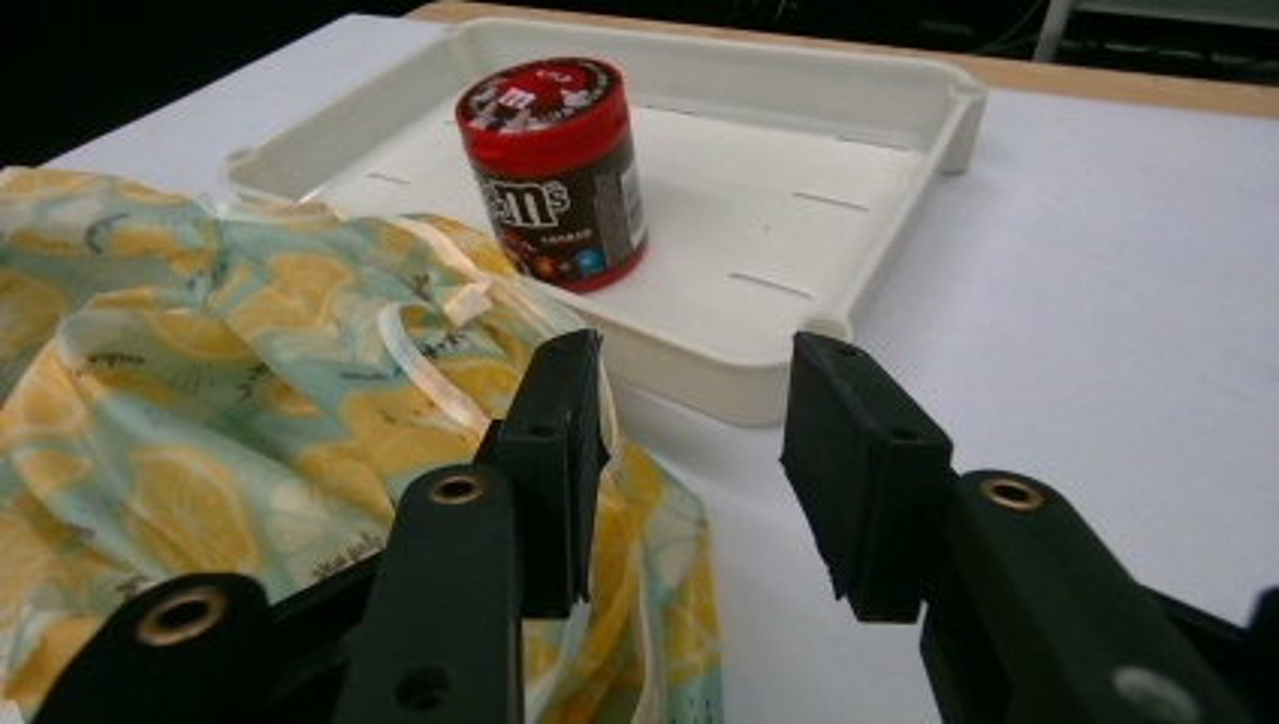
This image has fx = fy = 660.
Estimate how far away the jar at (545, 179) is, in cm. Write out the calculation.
True span ≈ 5.8 cm
Endpoints: (483, 195), (633, 158)
Apparent span = √((633 - 483)² + (195 - 158)²) = 154 px
Distance = focal length × true span / apparent span = 660 × 5.8 / 154 = 24.9 cm
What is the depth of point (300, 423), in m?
0.210
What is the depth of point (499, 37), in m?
0.420
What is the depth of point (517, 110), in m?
0.232
